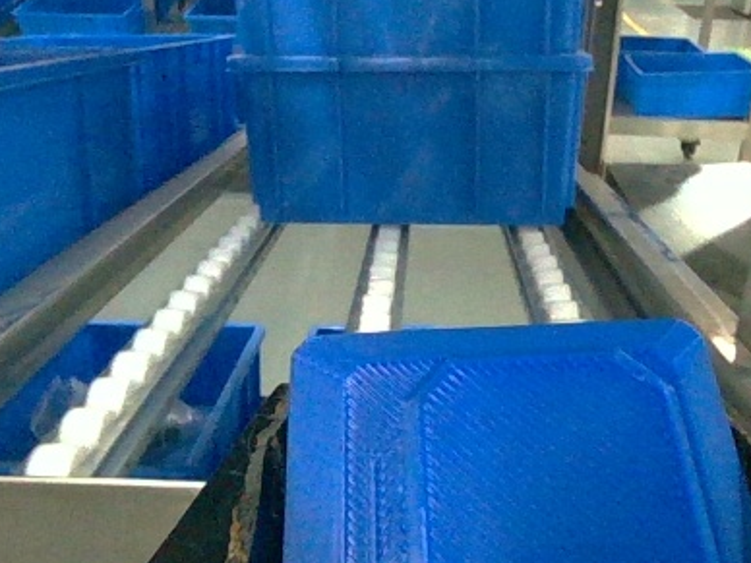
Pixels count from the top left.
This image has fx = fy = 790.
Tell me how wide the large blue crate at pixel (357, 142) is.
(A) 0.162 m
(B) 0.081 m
A
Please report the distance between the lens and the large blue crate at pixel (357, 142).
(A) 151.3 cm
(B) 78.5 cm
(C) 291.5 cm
B
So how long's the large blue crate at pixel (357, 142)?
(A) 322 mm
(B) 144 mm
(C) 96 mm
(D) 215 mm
A
